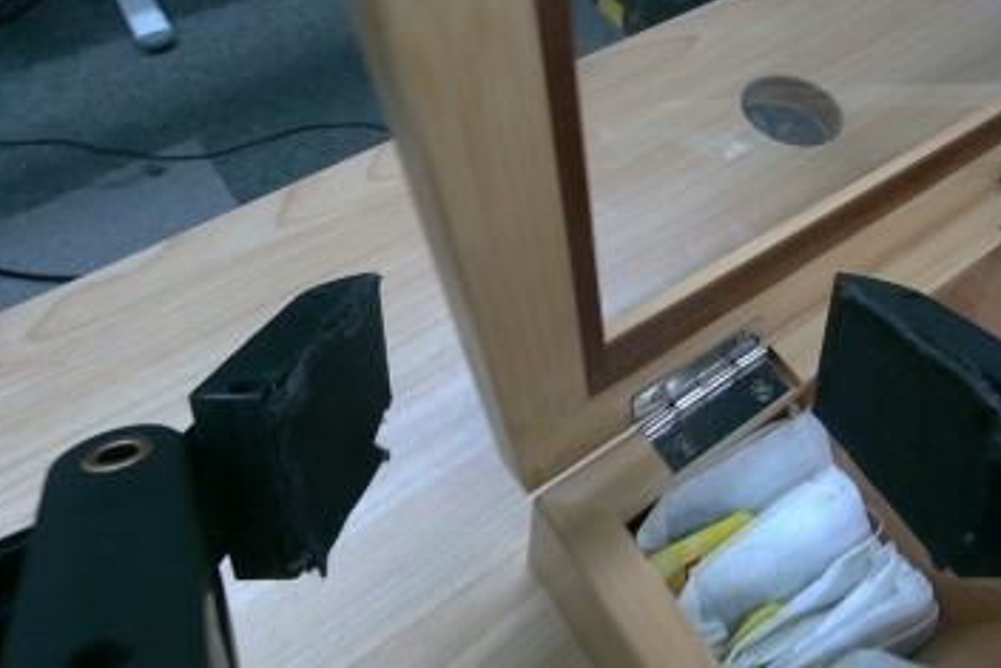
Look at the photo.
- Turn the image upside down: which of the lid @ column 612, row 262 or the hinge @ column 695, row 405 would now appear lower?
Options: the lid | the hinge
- the lid
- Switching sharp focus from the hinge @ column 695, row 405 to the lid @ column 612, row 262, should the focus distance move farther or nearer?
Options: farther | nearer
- farther
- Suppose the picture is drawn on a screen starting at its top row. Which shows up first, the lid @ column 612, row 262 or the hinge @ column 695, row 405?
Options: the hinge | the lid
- the lid
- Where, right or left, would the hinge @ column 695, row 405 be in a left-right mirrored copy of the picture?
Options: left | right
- left
